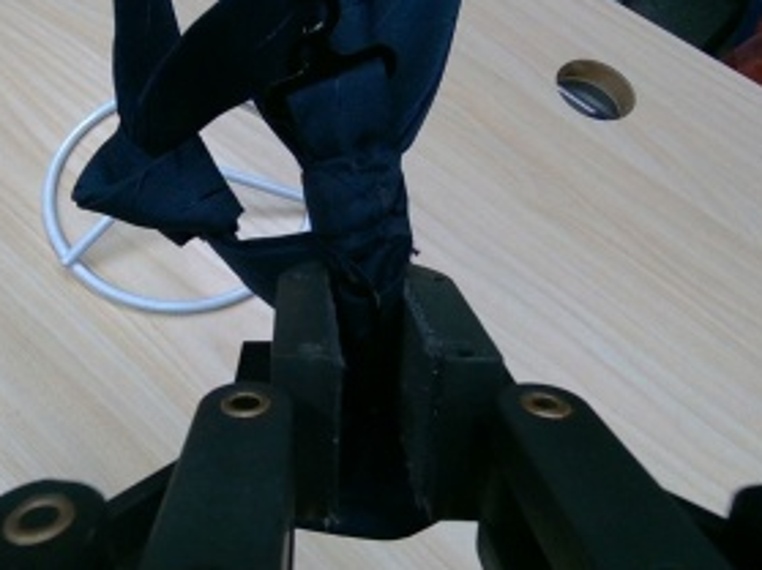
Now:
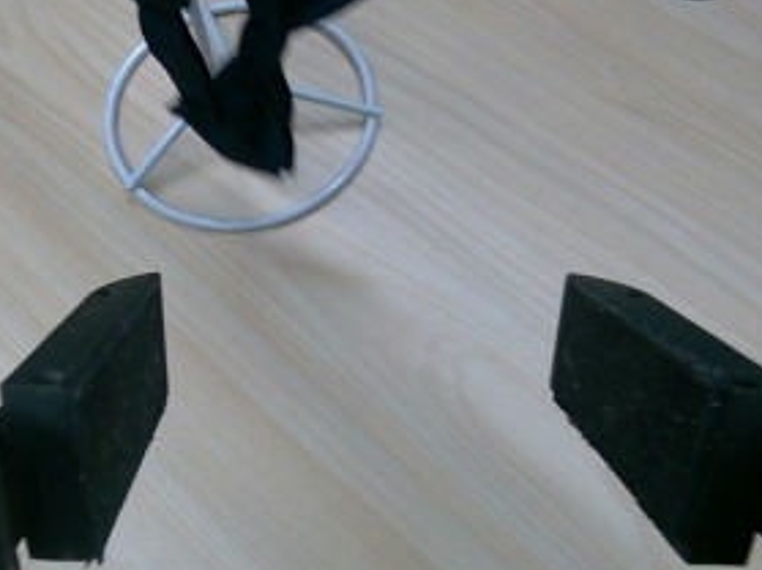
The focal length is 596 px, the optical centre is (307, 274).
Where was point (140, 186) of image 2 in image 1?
[78, 262]
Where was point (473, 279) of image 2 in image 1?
hidden
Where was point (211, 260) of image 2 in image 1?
[147, 341]
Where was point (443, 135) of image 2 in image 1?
hidden
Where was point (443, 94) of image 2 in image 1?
hidden
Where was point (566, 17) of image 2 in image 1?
[491, 126]
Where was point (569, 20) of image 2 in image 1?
[494, 128]
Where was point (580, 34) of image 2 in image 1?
[503, 142]
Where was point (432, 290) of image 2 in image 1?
hidden
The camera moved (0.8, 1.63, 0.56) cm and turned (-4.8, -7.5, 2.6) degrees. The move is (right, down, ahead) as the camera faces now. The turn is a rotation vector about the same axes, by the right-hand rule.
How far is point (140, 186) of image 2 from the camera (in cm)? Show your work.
Match in image 1: (78, 262)
Lens distortion: small
With the camera's turn undone = (78, 262) rotated by (4.8, 7.5, -2.6) degrees = (162, 222)
Parallax in y = 222 − 186 = 36 px
Pixels from centre = 222 − 274 = -52 px
Depth = (focal length × move down − pixels from centre × move ahead) ÷ parallax = (596 × 1.63 − (-52) × 0.56) ÷ 36 = (971.48 − (-29.12)) ÷ 36 = 1000.6 ÷ 36 = 27.8 cm
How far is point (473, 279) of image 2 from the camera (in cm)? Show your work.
Match in image 1: hidden, so can't triangulate
Depth ≈ 26.3 cm
